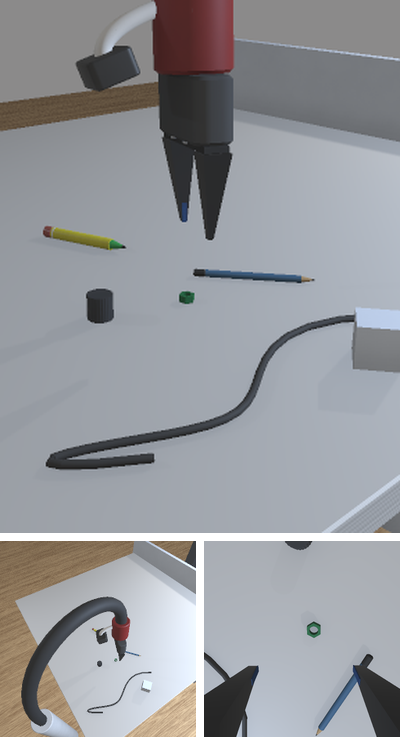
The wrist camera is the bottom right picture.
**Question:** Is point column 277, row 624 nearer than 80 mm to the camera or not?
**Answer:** nope

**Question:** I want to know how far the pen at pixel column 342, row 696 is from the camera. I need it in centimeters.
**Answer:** 21.9 cm

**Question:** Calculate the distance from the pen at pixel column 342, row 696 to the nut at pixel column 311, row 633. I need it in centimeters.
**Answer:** 7.5 cm

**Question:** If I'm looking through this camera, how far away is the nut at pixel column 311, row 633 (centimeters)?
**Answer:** 20.1 cm

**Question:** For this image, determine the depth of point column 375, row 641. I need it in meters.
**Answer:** 0.202 m

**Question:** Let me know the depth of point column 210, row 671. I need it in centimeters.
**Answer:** 23.4 cm

